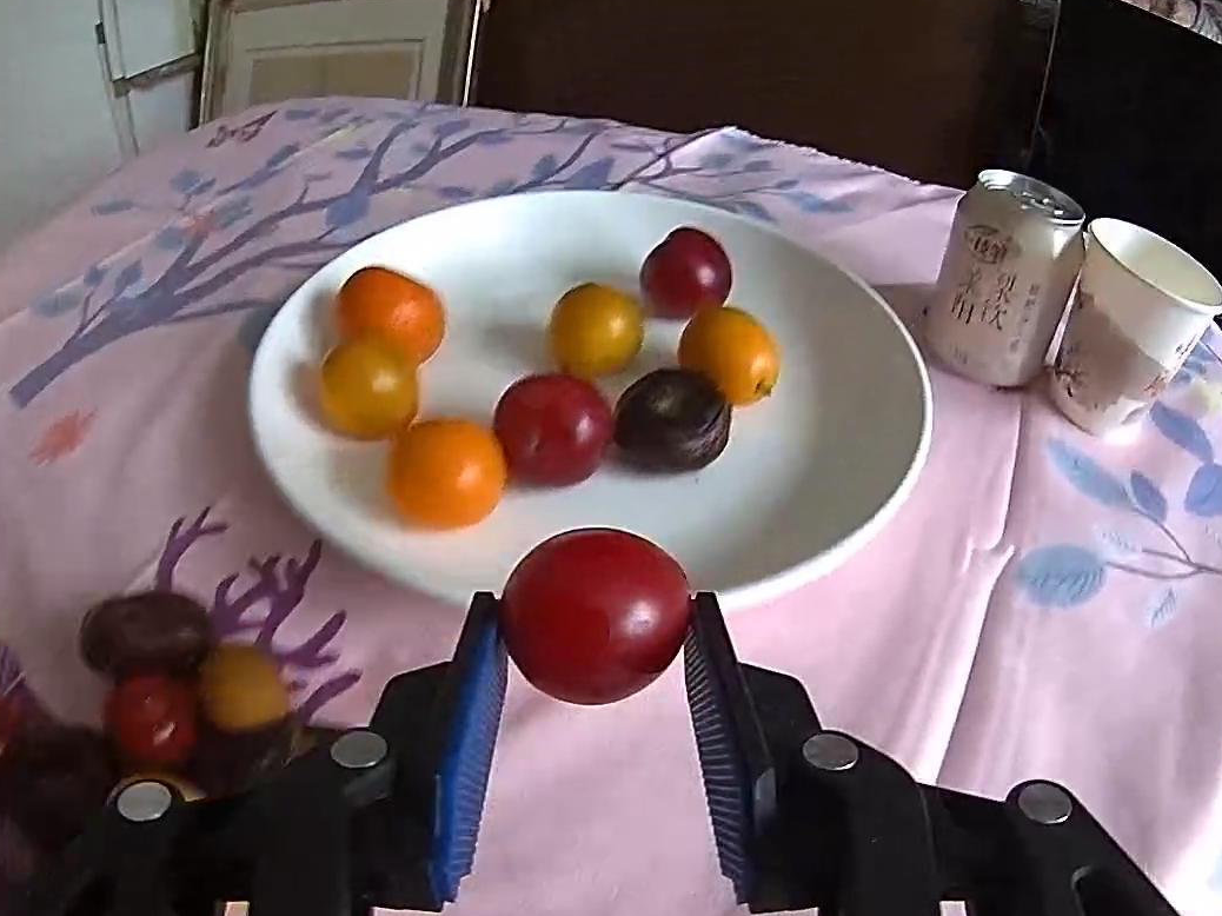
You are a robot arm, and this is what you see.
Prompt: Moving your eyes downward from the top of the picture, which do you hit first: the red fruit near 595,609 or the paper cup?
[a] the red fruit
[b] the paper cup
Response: [b] the paper cup

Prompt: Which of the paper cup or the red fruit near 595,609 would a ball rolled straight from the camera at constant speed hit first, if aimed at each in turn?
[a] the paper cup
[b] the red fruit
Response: [b] the red fruit

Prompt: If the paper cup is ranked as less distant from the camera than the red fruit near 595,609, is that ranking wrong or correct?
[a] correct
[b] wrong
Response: [b] wrong

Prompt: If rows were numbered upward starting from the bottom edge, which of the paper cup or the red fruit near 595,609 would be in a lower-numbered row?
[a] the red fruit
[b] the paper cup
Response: [a] the red fruit

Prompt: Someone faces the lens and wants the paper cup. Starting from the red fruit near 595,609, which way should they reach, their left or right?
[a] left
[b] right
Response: [a] left

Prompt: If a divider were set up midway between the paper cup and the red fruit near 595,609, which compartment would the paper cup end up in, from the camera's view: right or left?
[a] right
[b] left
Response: [a] right

